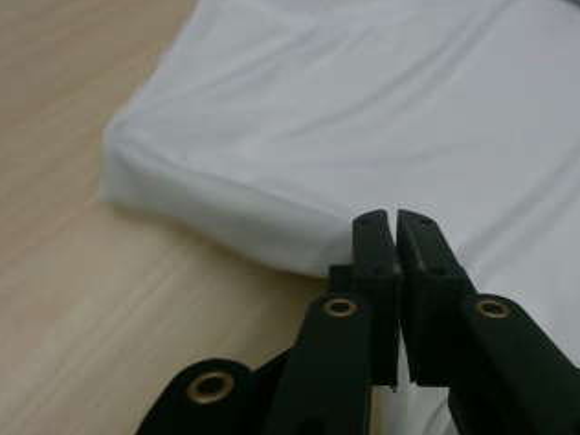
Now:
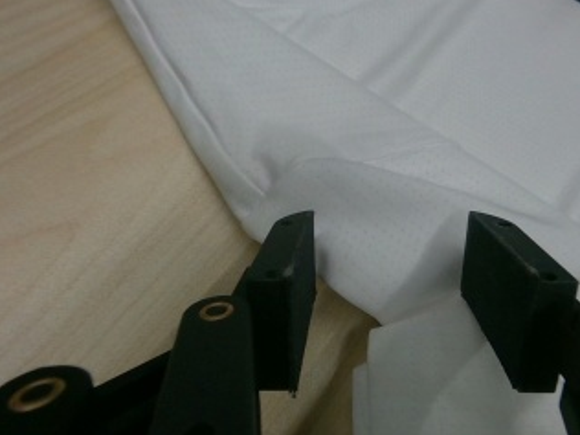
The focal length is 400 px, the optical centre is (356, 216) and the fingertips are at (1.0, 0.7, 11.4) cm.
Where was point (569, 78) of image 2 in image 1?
[570, 81]
